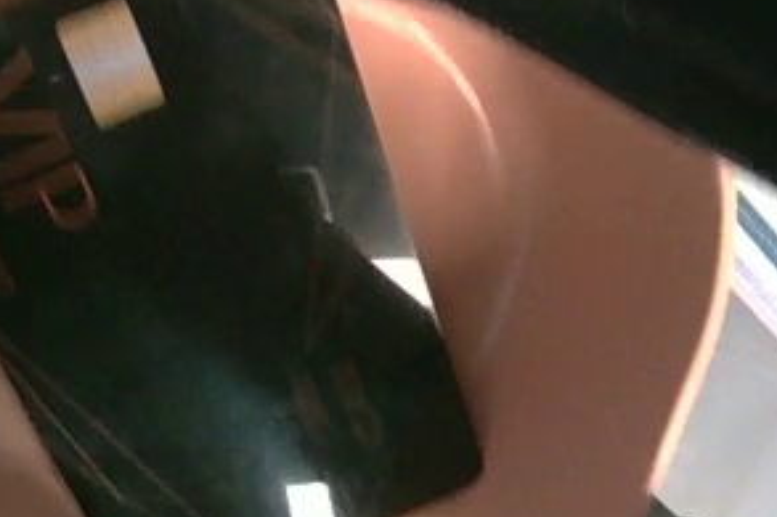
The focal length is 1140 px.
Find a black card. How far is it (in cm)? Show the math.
Location: (131, 136)
Opposite edges: (4, 360), (388, 172)
Apparent span = sqrt((388 - 4)^2 + (360 - 172)^2) = 428 px
True span: about 5.4 cm
Distance = focal length * true span / apparent span = 1140 * 5.4 / 428 = 14.4 cm
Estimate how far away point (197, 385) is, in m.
0.149
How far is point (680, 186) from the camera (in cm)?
14.3
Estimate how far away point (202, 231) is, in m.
0.143
